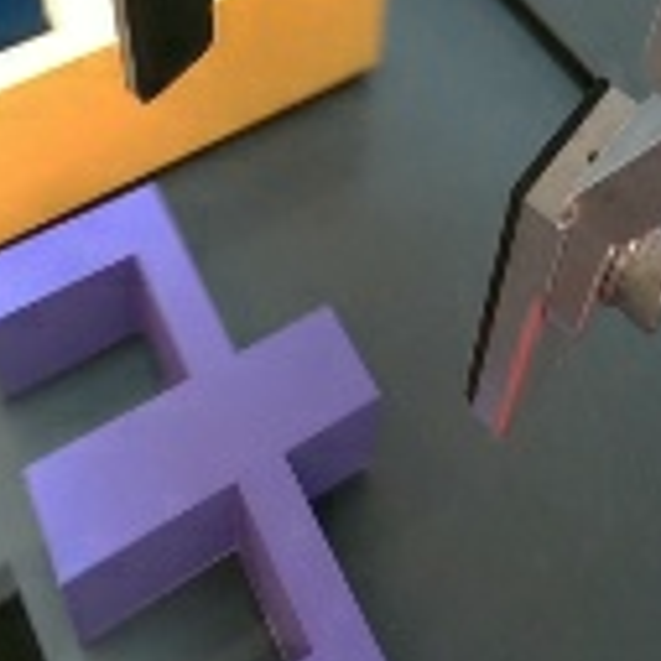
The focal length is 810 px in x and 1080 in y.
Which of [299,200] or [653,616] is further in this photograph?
[299,200]

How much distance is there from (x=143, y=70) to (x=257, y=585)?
0.410ft

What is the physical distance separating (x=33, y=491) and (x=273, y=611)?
72 millimetres

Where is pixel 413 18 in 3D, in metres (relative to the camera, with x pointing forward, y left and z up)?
(0.385, -0.038, 0.109)

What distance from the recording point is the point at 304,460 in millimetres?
242

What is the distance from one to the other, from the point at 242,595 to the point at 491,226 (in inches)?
5.97

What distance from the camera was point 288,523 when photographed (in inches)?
8.73

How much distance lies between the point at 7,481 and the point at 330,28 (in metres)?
0.181

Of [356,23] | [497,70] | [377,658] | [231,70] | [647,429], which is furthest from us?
[497,70]

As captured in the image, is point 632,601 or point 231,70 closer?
point 632,601

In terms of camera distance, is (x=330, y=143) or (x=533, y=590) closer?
(x=533, y=590)

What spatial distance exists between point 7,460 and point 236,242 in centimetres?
10.4

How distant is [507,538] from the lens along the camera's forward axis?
10.24 inches

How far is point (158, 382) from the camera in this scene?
27.7cm

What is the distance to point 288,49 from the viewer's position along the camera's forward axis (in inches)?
12.79

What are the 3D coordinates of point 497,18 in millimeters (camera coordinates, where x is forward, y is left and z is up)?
(390, -78, 110)

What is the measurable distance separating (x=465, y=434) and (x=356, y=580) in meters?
0.057

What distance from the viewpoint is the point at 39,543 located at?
0.245 meters

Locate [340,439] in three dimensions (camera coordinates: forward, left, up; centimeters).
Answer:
(24.7, -0.3, -2.5)

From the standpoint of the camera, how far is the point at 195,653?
9.18 inches

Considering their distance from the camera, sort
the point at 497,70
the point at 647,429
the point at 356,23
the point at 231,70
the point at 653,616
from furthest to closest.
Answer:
the point at 497,70, the point at 356,23, the point at 231,70, the point at 647,429, the point at 653,616

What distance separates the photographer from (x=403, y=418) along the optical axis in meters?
0.278

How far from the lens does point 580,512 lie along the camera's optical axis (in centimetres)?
26.7
